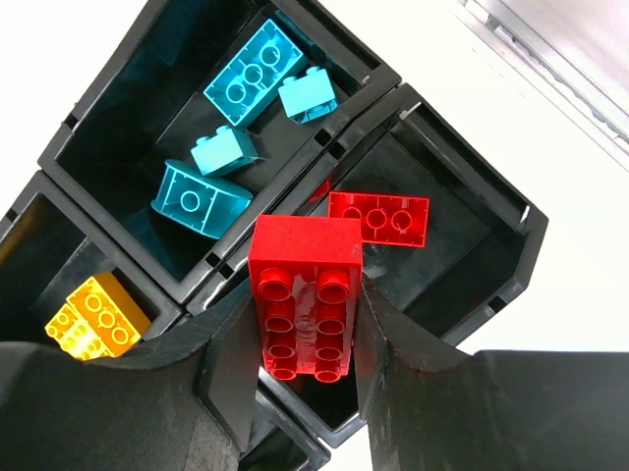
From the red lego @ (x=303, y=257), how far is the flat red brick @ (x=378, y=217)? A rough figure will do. ~14 cm.
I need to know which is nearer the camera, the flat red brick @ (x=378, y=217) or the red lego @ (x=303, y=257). The red lego.
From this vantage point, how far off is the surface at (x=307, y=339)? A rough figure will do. ~13 cm.
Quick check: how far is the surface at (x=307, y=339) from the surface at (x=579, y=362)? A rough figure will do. ~10 cm.
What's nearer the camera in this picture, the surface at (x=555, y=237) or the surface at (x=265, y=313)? The surface at (x=265, y=313).
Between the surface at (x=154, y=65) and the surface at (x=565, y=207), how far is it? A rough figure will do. ~28 cm.
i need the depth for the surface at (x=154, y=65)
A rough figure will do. ~22 cm.
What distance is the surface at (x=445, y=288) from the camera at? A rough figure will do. ~25 cm.
